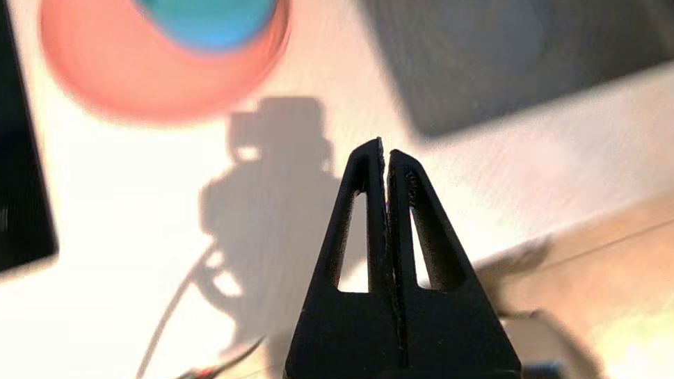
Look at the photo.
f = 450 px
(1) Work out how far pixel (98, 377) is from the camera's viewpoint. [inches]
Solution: 12.7 inches
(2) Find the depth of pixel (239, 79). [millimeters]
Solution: 366 millimeters
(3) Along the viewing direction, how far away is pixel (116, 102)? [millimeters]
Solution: 355 millimeters
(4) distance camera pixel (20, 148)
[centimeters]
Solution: 34.7 centimeters
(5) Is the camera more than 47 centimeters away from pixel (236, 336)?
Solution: no
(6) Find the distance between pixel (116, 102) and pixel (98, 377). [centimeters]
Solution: 20.2 centimeters
